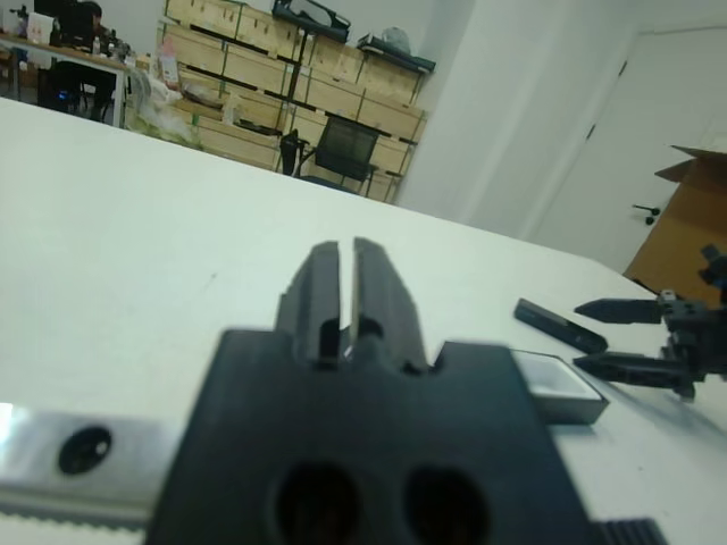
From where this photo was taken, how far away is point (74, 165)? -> 0.39 meters
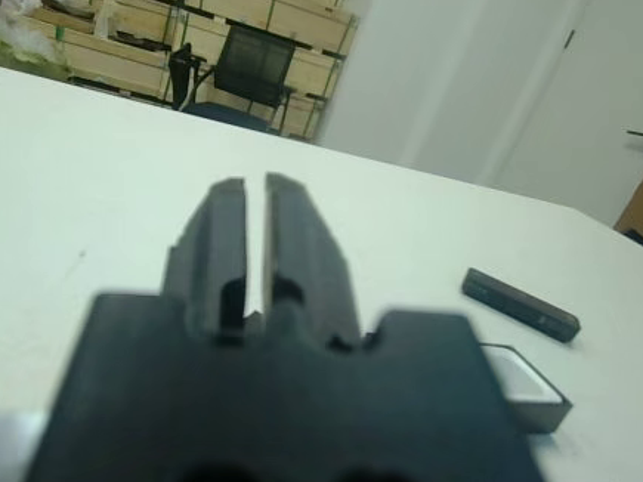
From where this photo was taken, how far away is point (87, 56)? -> 2.38 meters
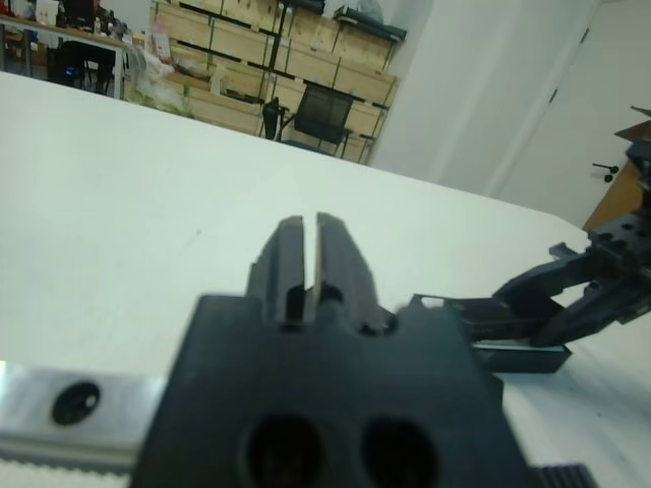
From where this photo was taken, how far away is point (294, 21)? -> 2.71 meters
